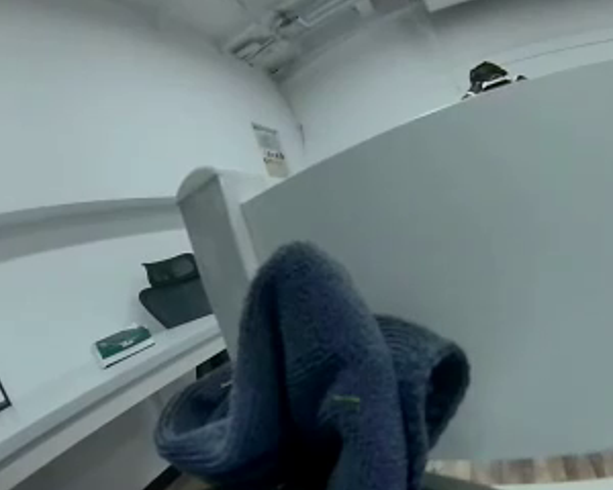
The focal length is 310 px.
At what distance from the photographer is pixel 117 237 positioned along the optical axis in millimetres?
1627

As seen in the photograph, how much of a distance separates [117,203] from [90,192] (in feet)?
0.51

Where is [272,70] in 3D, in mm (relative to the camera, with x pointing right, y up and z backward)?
(-417, 1986, -3506)

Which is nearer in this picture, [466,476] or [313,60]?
[466,476]

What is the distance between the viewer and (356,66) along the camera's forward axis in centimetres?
321.2

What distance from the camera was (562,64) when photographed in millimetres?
2235

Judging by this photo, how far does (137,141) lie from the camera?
181.6 cm

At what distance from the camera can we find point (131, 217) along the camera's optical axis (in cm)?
174.5

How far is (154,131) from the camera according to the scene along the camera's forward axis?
194.6 centimetres

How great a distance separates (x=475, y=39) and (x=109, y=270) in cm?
351.1

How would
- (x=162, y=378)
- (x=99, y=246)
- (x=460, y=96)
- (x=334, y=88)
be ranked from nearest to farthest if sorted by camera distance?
(x=162, y=378) < (x=99, y=246) < (x=460, y=96) < (x=334, y=88)

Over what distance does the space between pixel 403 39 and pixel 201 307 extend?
3.14 metres

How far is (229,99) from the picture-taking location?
9.019ft

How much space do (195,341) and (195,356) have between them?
0.04m

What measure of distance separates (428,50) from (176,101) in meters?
2.35

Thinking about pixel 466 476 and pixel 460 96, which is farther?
pixel 460 96

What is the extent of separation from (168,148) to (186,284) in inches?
36.63

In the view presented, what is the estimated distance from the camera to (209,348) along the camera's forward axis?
2.412 feet

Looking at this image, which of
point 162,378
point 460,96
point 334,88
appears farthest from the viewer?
point 334,88

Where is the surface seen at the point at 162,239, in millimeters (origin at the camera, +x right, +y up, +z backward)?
(-865, 52, -1869)

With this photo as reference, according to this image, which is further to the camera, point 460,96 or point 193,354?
point 460,96

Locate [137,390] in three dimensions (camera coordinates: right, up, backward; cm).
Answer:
(-34.5, -27.0, -54.8)

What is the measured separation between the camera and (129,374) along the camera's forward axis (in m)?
0.53
